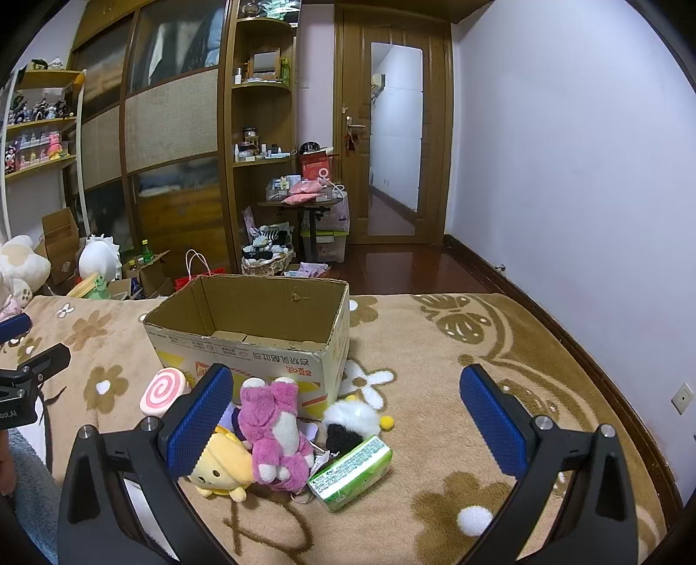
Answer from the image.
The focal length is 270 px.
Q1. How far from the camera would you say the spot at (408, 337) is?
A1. about 41.4 cm

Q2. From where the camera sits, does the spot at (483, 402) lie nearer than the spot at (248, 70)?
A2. yes

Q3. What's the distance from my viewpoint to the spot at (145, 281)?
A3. about 102.0 cm

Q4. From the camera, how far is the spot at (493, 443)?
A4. about 6.9 cm

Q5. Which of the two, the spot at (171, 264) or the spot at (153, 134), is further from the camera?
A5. the spot at (171, 264)

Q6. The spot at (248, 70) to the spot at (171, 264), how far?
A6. about 127.4 cm

